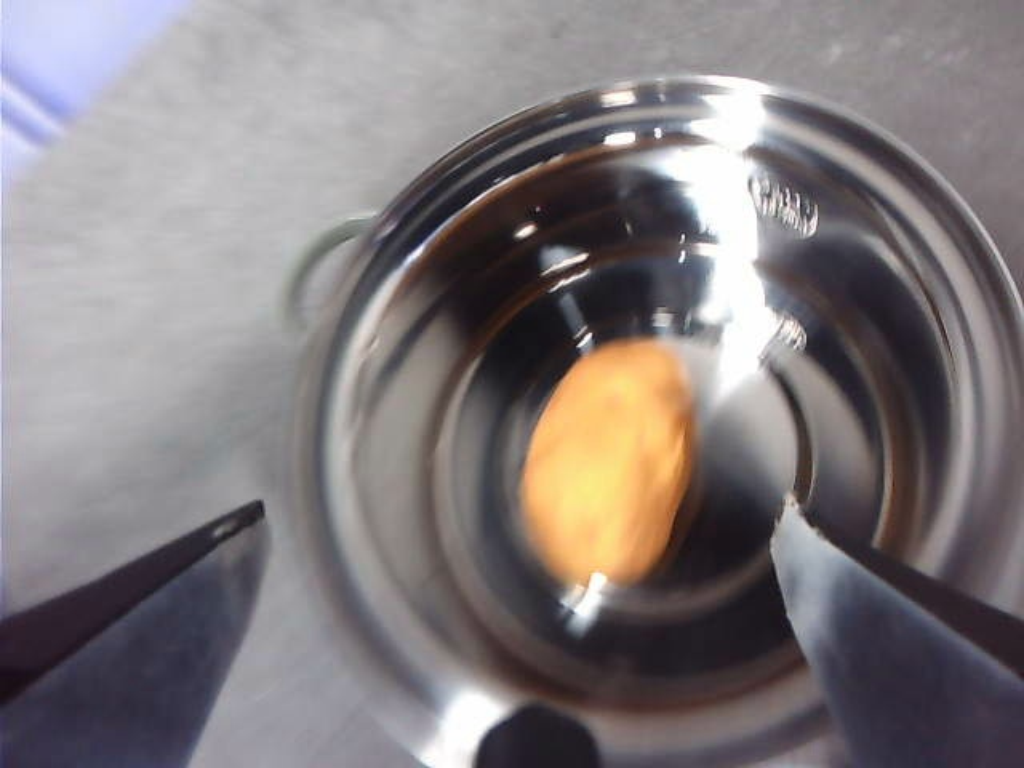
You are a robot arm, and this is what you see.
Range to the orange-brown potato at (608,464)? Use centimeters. 25.3 centimeters
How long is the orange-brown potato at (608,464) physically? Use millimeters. 94 millimeters
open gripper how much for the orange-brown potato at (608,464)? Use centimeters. 6.0 centimeters
